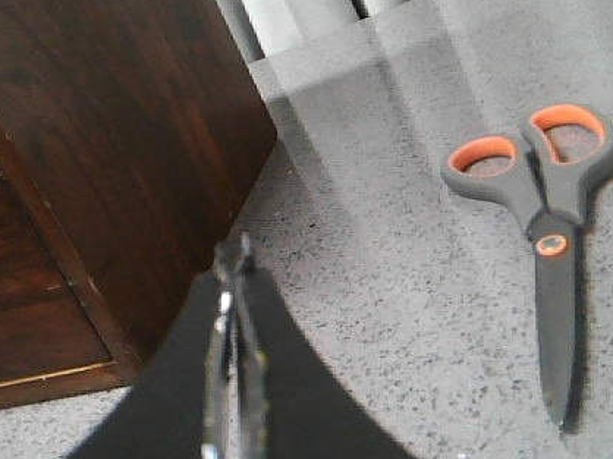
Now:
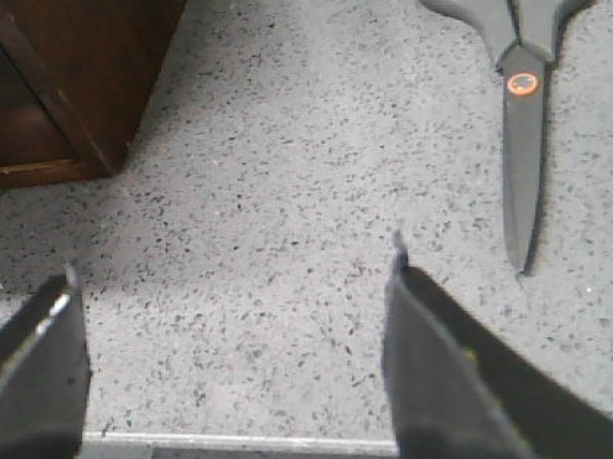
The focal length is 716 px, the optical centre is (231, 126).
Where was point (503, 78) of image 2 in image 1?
[532, 243]
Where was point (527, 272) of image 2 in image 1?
[571, 430]
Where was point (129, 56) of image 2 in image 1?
[172, 256]
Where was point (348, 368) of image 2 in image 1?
out of view
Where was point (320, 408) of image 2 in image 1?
out of view
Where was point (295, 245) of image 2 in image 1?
hidden
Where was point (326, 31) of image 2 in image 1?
[363, 225]
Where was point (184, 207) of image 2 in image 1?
hidden
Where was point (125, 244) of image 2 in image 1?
hidden
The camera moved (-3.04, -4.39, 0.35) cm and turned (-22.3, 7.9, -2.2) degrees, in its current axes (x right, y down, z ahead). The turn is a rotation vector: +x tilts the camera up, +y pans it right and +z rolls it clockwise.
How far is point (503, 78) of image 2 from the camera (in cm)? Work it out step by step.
Match in image 1: (532, 243)
Lens distortion: small
Corrected for the turn = (532, 243) rotated by (22.3, -7.9, 2.2) degrees = (424, -29)
Parallax in y = -29 - 78 = -107 px
Pixels from centre = -29 - 126 = -155 px
Depth = (focal length · move down - pixels from centre · move ahead) / parallax = (716 · (-4.39) - (-155) · 0.35) / (-107) = (-3143.24 - (-54.25)) / (-107) = -3088.99 / (-107) = 28.9 cm
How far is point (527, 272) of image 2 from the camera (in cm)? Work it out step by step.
Match in image 1: (571, 430)
Lens distortion: small
Corrected for the turn = (571, 430) rotated by (22.3, -7.9, 2.2) degrees = (429, 137)
Parallax in y = 137 - 272 = -135 px
Pixels from centre = 137 - 126 = 11 px
Depth = (focal length · move down - pixels from centre · move ahead) / parallax = (716 · (-4.39) - 11 · 0.35) / (-135) = (-3143.24 - 3.85) / (-135) = -3147.09 / (-135) = 23.3 cm
